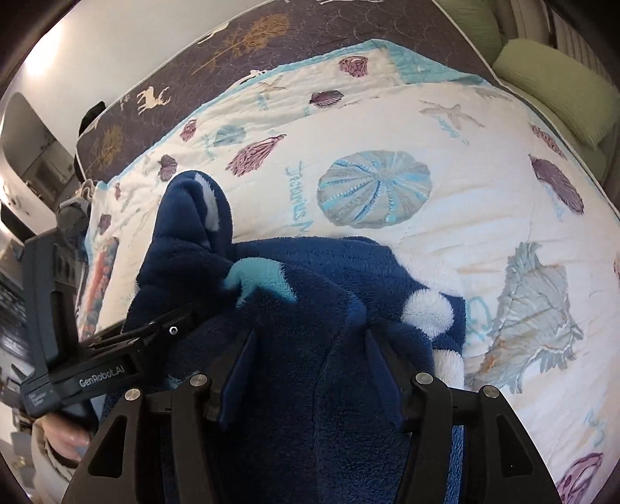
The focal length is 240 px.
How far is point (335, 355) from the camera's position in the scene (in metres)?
0.105

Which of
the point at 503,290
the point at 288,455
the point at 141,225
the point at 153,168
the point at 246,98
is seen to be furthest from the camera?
the point at 153,168

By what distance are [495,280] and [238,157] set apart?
1.187 feet

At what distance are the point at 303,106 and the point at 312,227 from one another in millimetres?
493

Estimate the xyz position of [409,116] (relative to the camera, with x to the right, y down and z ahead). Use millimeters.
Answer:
(135, -216, 258)

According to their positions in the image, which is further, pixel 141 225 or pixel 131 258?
pixel 141 225

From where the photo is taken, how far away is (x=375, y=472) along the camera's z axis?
68mm

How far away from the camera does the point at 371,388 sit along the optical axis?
9.4 centimetres

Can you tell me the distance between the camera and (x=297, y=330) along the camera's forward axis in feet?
0.379

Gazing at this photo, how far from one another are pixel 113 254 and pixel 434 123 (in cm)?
74.4

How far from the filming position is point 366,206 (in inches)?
7.15

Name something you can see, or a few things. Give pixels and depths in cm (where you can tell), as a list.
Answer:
- white quilt [445,216]: 15.6 cm
- dark deer-print cover [240,50]

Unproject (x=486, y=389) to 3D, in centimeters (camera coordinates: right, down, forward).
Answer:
(6.2, 4.1, 6.0)

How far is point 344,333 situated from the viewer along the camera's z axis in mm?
110

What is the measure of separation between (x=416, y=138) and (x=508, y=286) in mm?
192

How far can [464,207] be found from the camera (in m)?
0.156

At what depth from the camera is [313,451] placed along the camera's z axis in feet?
0.258

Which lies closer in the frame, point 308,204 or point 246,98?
point 308,204
